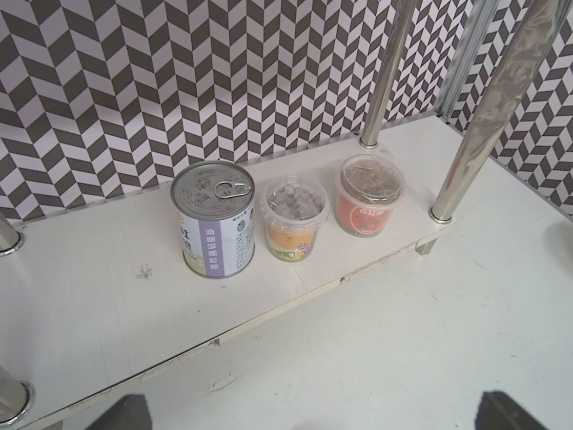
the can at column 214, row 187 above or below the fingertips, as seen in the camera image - above
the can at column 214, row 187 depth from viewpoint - 0.31 m
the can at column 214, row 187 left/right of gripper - left
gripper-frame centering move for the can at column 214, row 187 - left 0.07 m; down 0.04 m
